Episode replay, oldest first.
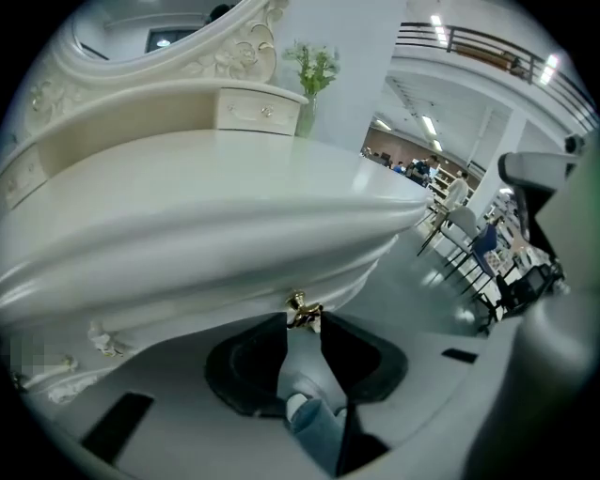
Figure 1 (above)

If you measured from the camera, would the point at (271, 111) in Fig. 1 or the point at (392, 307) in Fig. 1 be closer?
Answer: the point at (271, 111) in Fig. 1
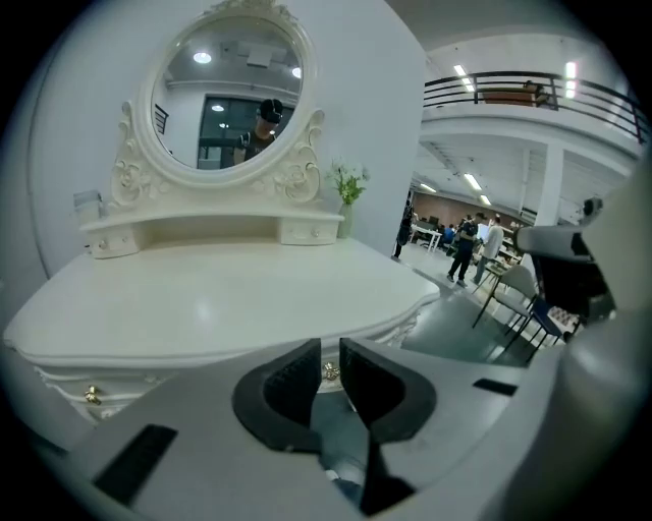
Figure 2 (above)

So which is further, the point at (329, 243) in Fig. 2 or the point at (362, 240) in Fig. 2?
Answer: the point at (362, 240) in Fig. 2
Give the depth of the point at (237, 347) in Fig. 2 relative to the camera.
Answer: 13.2 centimeters
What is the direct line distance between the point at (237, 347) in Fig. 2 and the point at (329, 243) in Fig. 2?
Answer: 38.3 centimeters
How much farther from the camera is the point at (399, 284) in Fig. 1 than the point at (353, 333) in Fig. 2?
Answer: 92.2 centimeters
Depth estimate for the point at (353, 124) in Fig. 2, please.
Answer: 45.2 centimeters
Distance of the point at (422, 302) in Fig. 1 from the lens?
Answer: 96.3 centimeters
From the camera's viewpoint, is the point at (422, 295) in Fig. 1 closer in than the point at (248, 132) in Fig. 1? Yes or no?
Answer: no
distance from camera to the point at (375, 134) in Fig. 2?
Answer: 51.1 centimeters
